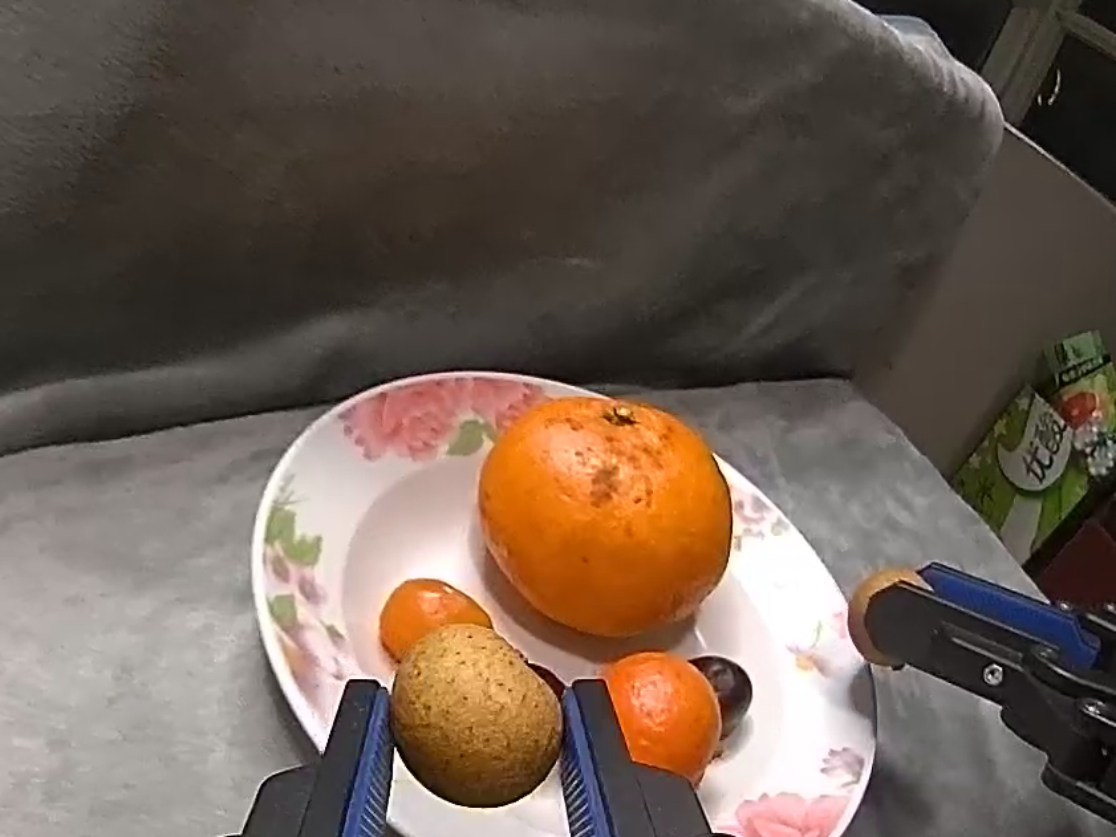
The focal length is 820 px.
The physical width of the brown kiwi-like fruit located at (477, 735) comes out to 2.7 cm.
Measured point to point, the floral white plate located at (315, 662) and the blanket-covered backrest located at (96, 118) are 14.1 cm apart.
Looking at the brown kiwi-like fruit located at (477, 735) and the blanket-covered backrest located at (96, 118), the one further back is the blanket-covered backrest.
